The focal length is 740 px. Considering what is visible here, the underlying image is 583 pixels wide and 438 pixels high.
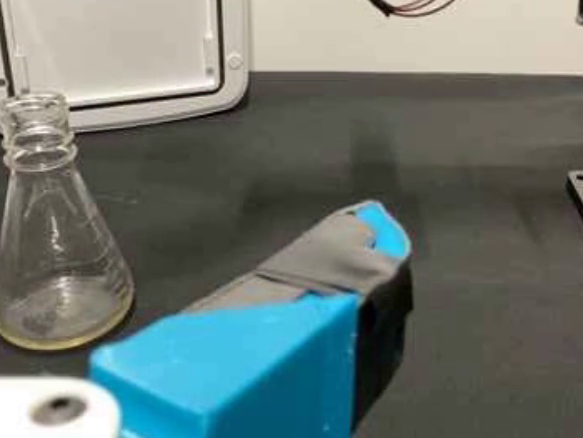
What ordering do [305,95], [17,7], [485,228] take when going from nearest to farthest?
[485,228] → [17,7] → [305,95]

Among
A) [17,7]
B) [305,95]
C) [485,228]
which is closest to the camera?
[485,228]

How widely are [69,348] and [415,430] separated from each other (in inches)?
7.13

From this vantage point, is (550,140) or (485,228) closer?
(485,228)

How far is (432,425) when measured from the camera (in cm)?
35.4

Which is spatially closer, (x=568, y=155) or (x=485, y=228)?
(x=485, y=228)

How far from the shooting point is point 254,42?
877 mm

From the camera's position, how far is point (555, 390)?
1.241 feet

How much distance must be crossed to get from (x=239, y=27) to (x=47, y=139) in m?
0.42

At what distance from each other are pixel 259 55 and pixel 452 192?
0.38 metres

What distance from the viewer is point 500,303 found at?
0.45 metres

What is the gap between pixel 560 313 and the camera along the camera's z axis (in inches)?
17.25

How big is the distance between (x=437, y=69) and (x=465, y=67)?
0.109 feet

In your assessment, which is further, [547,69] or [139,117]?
[547,69]

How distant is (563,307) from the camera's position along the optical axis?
0.44m

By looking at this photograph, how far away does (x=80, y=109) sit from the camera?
2.294 ft

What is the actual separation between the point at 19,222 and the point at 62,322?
5.7 centimetres

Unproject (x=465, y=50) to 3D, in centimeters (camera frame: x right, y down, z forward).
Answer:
(20.6, -19.9, 87.5)

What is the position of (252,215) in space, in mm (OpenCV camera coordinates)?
(-29, -3, 547)

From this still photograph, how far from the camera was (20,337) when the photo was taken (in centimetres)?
39.2

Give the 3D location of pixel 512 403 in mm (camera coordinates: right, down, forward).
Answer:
(104, 86, 368)

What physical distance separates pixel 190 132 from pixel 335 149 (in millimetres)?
143

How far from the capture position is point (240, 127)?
2.374 ft
